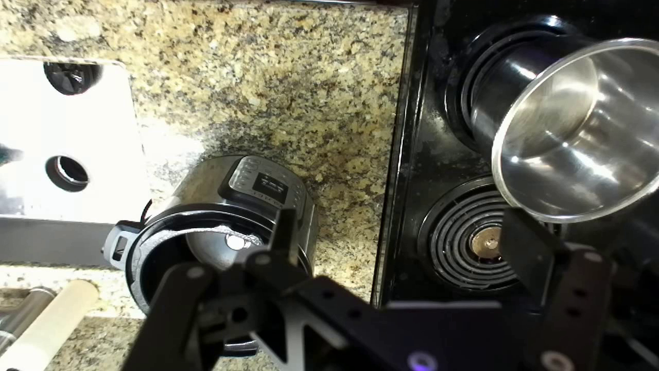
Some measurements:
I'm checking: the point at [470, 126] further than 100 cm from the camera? no
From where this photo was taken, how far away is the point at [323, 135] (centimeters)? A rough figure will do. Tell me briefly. It's about 59 cm away.
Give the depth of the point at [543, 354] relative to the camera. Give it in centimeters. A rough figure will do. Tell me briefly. The point at [543, 354] sits about 7 cm away.
